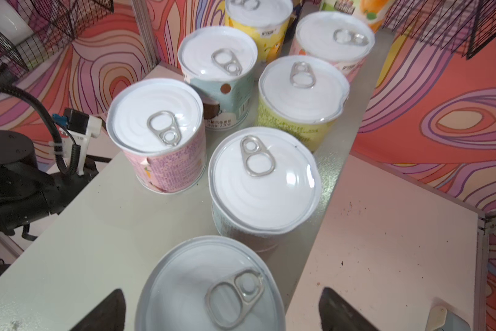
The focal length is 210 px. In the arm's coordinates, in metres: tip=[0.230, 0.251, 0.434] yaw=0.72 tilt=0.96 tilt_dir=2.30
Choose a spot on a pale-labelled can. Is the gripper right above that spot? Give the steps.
Pale-labelled can: pixel (303, 86)
Going straight down, the gripper lands at: (217, 300)
Gap right in the image: about 0.074 m
Gap up in the image: about 0.152 m
Image right, in the arm's axes = (cos(yaw), sin(yaw)) = (cos(0.72), sin(0.72)) = (0.752, 0.659)
Image up, in the arm's axes = (-sin(yaw), cos(yaw)) = (-0.659, 0.752)
Move = gap right * image right + gap up * image up = 0.074 * (0.752, 0.659) + 0.152 * (-0.659, 0.752) = (-0.045, 0.163) m
New position = tip + move = (0.230, 0.251) + (-0.045, 0.163) = (0.185, 0.414) m
Length of the move = sqrt((-0.045)^2 + 0.163^2) = 0.169 m
Lined up (within 0.02 m)? 0.169 >= 0.02, so no
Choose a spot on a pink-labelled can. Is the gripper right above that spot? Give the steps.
Pink-labelled can: pixel (154, 119)
Going straight down, the gripper lands at: (217, 300)
Gap right in the image: about -0.049 m
Gap up in the image: about 0.119 m
Image right, in the arm's axes = (cos(yaw), sin(yaw)) = (cos(0.72), sin(0.72)) = (0.752, 0.659)
Image up, in the arm's axes = (-sin(yaw), cos(yaw)) = (-0.659, 0.752)
Move = gap right * image right + gap up * image up = -0.049 * (0.752, 0.659) + 0.119 * (-0.659, 0.752) = (-0.115, 0.057) m
New position = tip + move = (0.230, 0.251) + (-0.115, 0.057) = (0.115, 0.308) m
Length of the move = sqrt((-0.115)^2 + 0.057^2) = 0.128 m
Lined up (within 0.02 m)? 0.128 >= 0.02, so no
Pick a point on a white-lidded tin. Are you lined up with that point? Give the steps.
White-lidded tin: pixel (264, 178)
Going straight down, the gripper lands at: (217, 300)
Gap right in the image: about 0.032 m
Gap up in the image: about 0.069 m
Image right, in the arm's axes = (cos(yaw), sin(yaw)) = (cos(0.72), sin(0.72)) = (0.752, 0.659)
Image up, in the arm's axes = (-sin(yaw), cos(yaw)) = (-0.659, 0.752)
Move = gap right * image right + gap up * image up = 0.032 * (0.752, 0.659) + 0.069 * (-0.659, 0.752) = (-0.021, 0.073) m
New position = tip + move = (0.230, 0.251) + (-0.021, 0.073) = (0.209, 0.324) m
Length of the move = sqrt((-0.021)^2 + 0.073^2) = 0.076 m
Lined up (within 0.02 m)? 0.076 >= 0.02, so no
